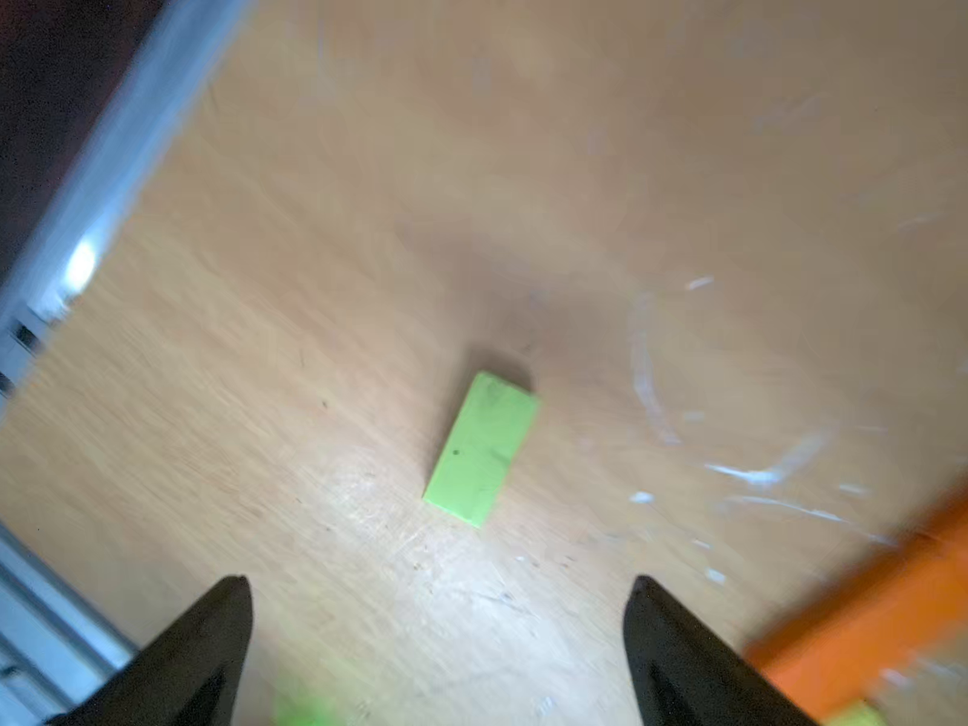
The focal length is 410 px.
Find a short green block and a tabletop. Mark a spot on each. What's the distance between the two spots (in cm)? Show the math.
Short green block: at (483, 451), depth ≈ 17.6 cm
Tabletop: at (336, 220), depth ≈ 19.2 cm
Difference in the image plane ≈ 11.9 cm
Depth difference = 19.2 − 17.6 = 1.6 cm
Straight-line distance = √(difference in the image plane² + depth difference²) = √(11.9² + 1.6²) = 12.0 cm
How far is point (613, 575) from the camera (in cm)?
18.6
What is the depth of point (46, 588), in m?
0.216
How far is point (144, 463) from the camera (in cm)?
20.8
